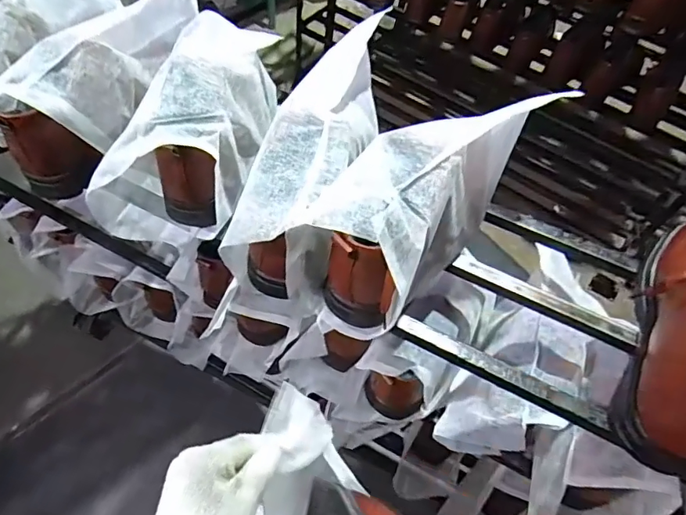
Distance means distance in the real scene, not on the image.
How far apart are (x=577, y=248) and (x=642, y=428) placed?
9.13 inches

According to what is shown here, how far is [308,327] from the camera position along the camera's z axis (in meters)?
0.658

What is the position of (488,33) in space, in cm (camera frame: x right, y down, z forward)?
(46.8, -73.3, 163.9)

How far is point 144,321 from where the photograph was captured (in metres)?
1.042

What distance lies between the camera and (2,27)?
0.567 metres

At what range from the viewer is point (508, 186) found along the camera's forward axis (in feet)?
7.879

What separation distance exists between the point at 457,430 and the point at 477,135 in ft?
1.223

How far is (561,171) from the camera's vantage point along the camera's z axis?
2.456m

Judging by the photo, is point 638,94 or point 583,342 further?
point 638,94

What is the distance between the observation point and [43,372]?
165.3 cm

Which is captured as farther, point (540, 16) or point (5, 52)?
point (540, 16)

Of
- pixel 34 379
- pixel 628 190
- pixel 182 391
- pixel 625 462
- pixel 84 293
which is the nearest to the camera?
pixel 625 462

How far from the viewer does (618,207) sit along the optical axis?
2213mm

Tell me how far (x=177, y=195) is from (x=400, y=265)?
0.985ft

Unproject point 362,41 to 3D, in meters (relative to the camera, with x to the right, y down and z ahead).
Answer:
(0.020, -0.245, 0.554)

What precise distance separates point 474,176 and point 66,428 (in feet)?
4.909

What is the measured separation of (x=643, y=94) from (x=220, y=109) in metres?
1.461

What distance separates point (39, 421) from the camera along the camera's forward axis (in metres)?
1.458

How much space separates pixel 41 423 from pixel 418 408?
1.346 meters

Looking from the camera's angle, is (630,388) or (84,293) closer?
(630,388)

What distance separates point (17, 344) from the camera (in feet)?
5.257

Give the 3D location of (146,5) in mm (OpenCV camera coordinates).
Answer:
(-248, -317, 587)

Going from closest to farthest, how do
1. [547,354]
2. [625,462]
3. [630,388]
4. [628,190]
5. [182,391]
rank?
1. [630,388]
2. [625,462]
3. [547,354]
4. [182,391]
5. [628,190]
